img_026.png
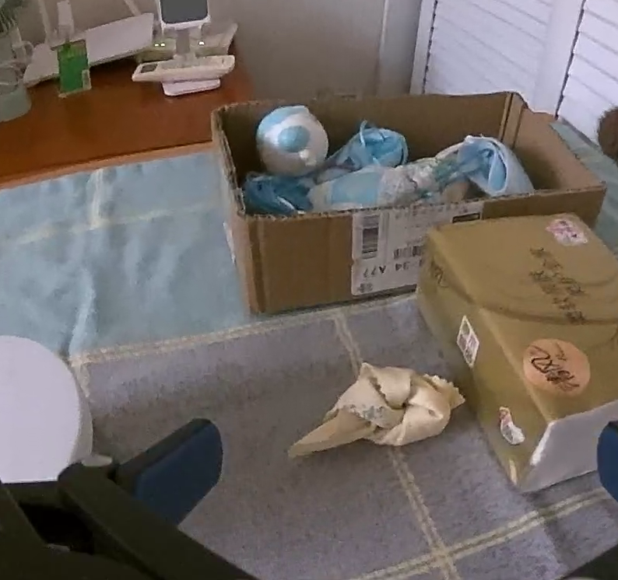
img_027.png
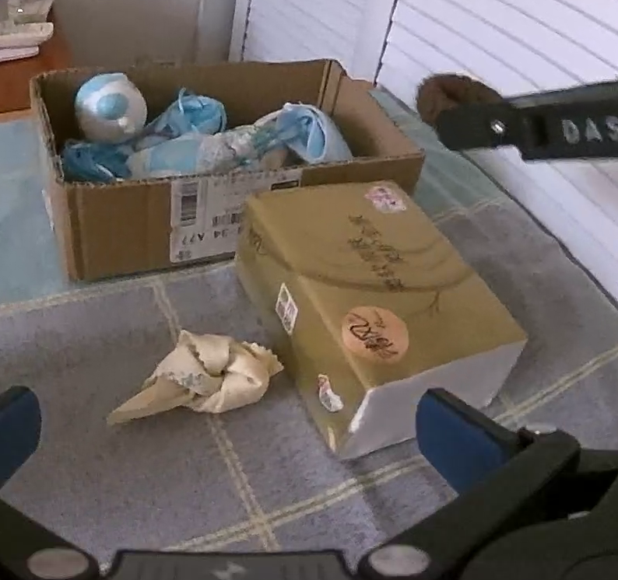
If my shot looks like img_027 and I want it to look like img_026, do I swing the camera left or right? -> left
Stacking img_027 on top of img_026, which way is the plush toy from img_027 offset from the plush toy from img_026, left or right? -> left
